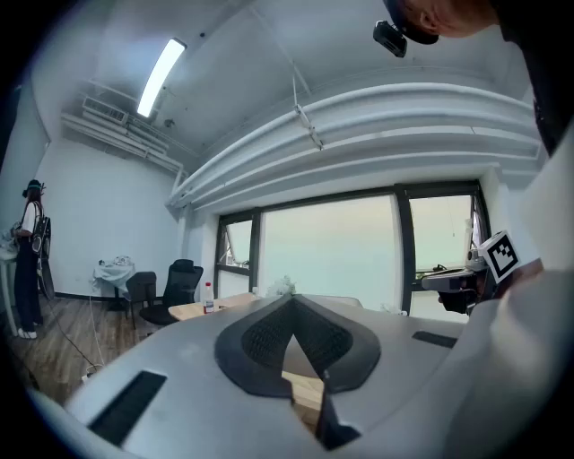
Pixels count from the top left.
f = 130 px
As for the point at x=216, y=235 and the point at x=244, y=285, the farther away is the point at x=216, y=235.
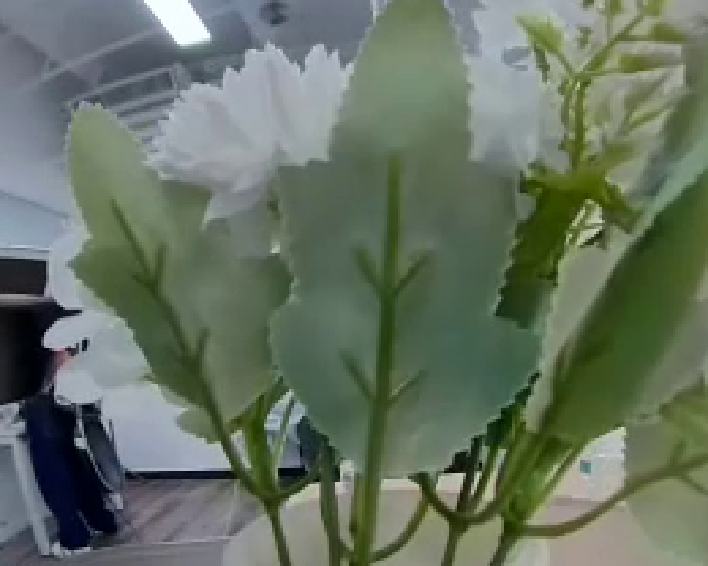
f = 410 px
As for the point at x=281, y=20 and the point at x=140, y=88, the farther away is the point at x=140, y=88.
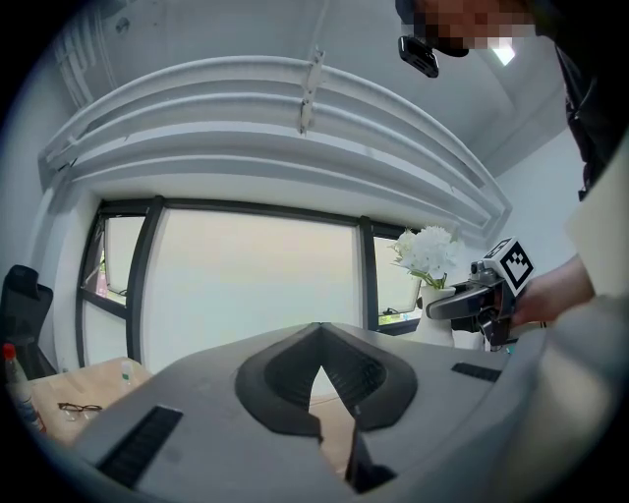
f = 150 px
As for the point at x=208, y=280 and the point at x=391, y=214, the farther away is the point at x=391, y=214.
